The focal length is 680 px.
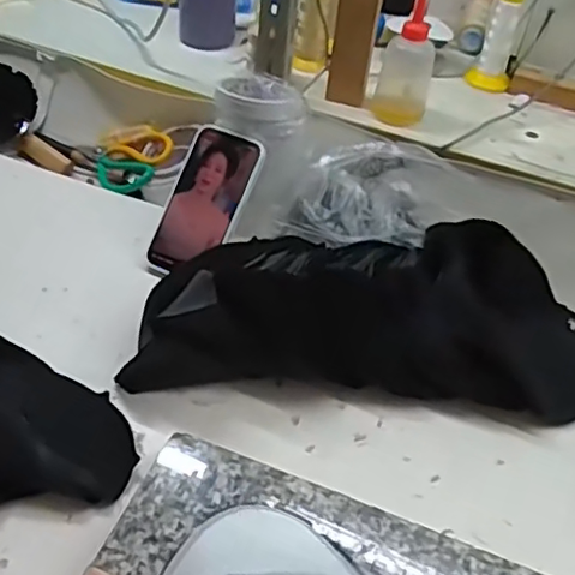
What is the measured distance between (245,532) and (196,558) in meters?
0.04

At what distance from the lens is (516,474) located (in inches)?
23.19

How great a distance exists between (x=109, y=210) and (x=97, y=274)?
3.76 inches

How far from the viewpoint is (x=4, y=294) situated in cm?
69.3

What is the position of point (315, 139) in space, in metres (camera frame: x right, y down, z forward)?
(0.030, -0.162, 0.751)

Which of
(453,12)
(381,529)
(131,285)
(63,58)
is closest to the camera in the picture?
(381,529)

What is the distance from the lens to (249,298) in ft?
1.89

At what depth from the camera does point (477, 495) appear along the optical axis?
0.57 metres

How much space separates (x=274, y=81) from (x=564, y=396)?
450mm

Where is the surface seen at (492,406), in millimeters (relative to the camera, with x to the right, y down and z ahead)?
(186, 108, 627)

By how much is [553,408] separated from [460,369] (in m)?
0.09

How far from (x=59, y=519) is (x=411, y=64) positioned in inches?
23.68

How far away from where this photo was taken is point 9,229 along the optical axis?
0.77 meters

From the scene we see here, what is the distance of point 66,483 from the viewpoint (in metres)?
0.54

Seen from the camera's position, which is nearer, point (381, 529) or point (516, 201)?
point (381, 529)

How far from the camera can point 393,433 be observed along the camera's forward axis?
1.994 feet

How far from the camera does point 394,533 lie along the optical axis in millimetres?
513

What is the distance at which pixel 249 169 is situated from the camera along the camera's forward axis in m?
0.72

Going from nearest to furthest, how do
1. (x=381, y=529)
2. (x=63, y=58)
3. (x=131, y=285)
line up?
(x=381, y=529) < (x=131, y=285) < (x=63, y=58)

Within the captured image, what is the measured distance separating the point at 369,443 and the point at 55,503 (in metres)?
0.26

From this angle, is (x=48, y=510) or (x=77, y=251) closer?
(x=48, y=510)

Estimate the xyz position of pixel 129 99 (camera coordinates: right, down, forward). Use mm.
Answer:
(-243, -289, 1041)

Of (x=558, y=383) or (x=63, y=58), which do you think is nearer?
(x=558, y=383)
